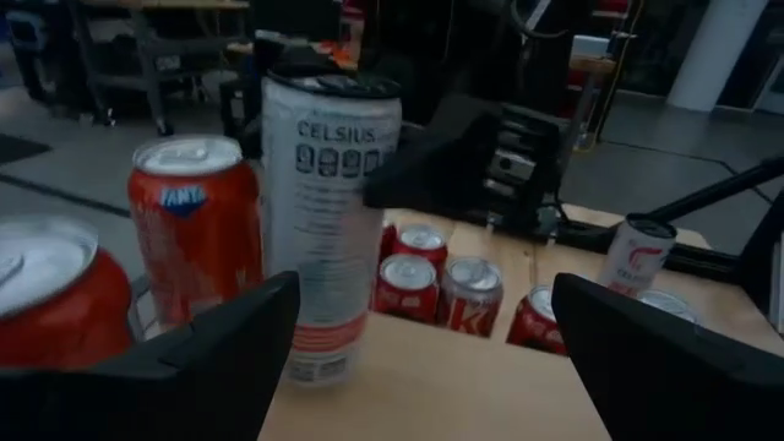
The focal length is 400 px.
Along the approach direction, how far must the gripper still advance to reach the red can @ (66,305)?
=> approx. 1.0 centimeters
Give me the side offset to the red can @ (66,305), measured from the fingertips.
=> left: 11.3 centimeters
